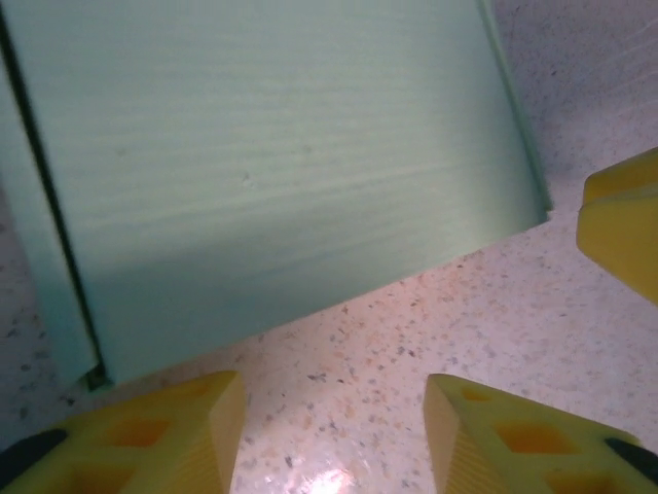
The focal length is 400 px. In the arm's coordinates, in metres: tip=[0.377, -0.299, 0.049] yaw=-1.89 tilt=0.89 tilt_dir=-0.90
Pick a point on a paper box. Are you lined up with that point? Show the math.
Paper box: pixel (278, 154)
Where the gripper would land if it went straight down: (270, 380)
Gap right in the image ≈ -0.019 m
Gap up in the image ≈ 0.053 m
Image right, in the arm's axes = (cos(yaw), sin(yaw)) = (cos(-1.89), sin(-1.89)) = (-0.314, -0.949)
Image up, in the arm's axes = (-sin(yaw), cos(yaw)) = (0.949, -0.314)
Move = gap right × image right + gap up × image up = -0.019 × (-0.314, -0.949) + 0.053 × (0.949, -0.314) = (0.056, 0.001) m
Goal = tip + move = (0.377, -0.299) + (0.056, 0.001) = (0.433, -0.298) m
Distance to move = √(0.056² + 0.001²) = 0.056 m
Lined up (within 0.02 m)? 0.056 ≥ 0.02, so no
